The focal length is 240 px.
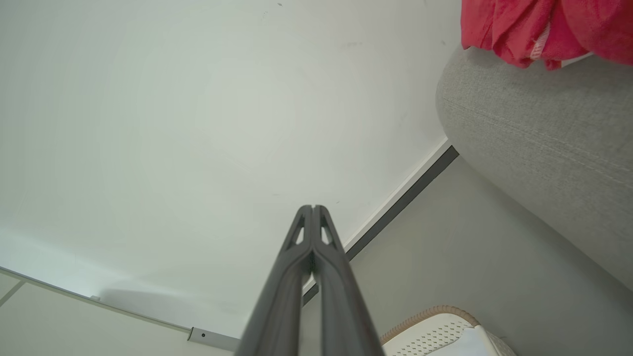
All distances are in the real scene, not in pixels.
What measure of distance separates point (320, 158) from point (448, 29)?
41.4 cm

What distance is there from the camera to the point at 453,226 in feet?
1.99

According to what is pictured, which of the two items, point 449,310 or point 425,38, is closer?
point 449,310

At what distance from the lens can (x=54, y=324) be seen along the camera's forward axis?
0.66m

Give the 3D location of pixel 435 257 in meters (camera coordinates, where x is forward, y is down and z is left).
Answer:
(0.610, 0.153, -0.307)

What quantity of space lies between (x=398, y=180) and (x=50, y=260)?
49.13 inches

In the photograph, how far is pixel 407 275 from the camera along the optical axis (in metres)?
0.66

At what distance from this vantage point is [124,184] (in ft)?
2.24

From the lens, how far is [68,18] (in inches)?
18.19

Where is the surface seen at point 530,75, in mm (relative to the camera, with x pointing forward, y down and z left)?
(208, -111, -195)

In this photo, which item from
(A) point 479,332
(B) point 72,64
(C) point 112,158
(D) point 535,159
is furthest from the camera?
(C) point 112,158

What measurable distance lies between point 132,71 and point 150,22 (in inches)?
4.65

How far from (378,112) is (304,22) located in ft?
0.86

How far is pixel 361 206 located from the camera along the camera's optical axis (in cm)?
76.8

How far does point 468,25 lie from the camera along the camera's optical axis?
0.25m

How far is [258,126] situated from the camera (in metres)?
0.61

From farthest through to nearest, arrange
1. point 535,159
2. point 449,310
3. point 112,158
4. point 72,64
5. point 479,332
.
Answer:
point 112,158 > point 72,64 > point 449,310 > point 479,332 > point 535,159

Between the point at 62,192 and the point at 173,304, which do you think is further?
the point at 173,304

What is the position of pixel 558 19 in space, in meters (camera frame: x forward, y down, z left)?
(0.152, -0.124, -0.168)

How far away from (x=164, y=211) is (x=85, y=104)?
340 millimetres

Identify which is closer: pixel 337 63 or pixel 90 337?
pixel 337 63

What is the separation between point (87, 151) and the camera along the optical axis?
622 millimetres

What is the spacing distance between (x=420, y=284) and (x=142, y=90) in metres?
0.83
